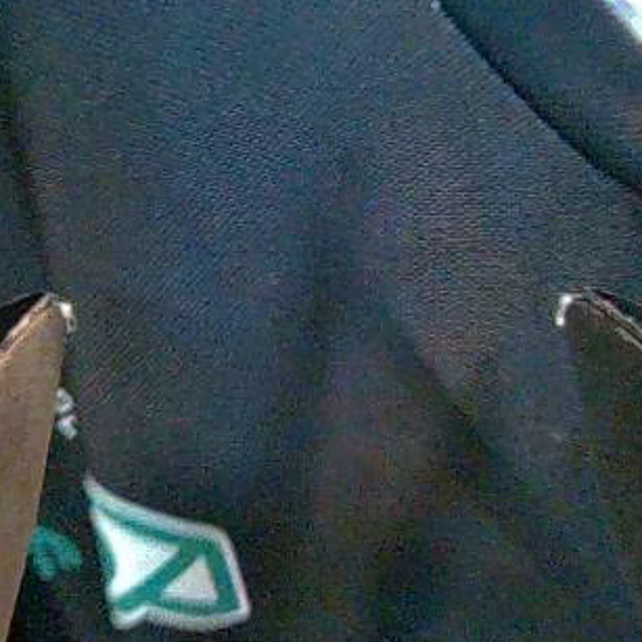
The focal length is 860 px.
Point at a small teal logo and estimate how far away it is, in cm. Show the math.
Pixel: (166, 574)
Endpoints: (100, 563), (229, 539)
Apparent size = √((229 − 100)² + (563 − 539)²) = 131 px
Actual size ≈ 2.5 cm
Distance = focal length × actual size ÷ apparent size = 860 × 2.5 ÷ 131 = 16.4 cm
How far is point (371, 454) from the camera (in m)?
0.144
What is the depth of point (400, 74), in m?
0.121
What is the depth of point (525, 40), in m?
0.117
